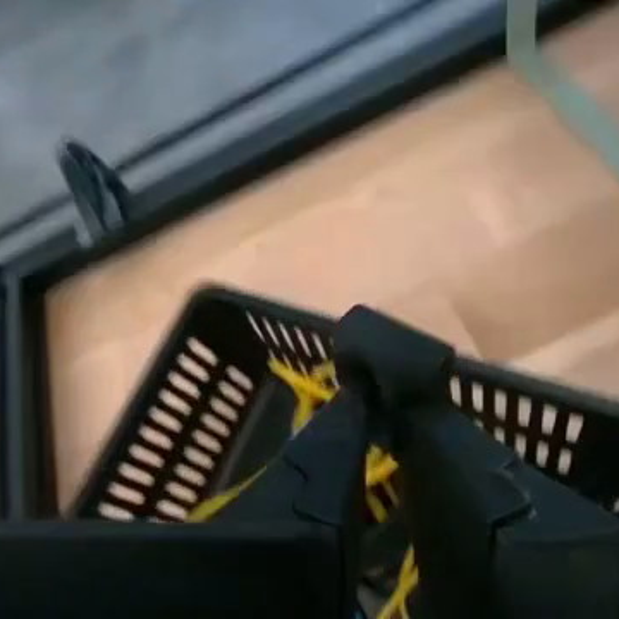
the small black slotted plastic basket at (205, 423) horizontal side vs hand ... Left
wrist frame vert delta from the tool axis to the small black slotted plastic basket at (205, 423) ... Down: 5.6 cm
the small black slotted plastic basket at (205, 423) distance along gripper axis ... 8.9 cm
